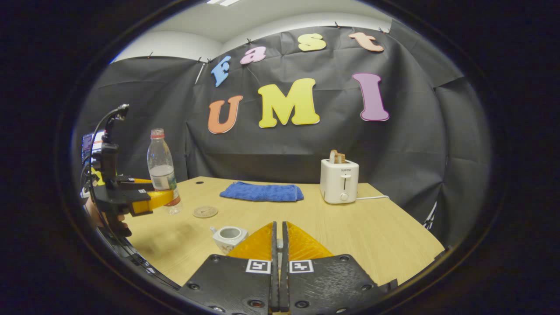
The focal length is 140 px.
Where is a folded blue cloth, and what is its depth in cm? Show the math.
Position in the image: (261, 193)
Edge pixels: (224, 190), (303, 195)
Span in pixels = sqrt((303 - 224)^2 + (195 - 190)^2) = 79 px
Real span: about 36.3 cm
Depth = focal length * real span / span in pixels = 140 * 36.3 / 79 = 64.3 cm
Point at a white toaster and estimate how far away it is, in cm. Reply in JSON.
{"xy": [340, 180], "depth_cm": 48.2}
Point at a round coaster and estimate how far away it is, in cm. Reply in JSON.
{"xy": [205, 211], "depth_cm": 44.5}
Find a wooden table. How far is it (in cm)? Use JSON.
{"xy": [372, 236], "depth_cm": 26.8}
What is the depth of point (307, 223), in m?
0.386
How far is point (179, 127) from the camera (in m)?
1.147
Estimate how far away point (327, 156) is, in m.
0.731
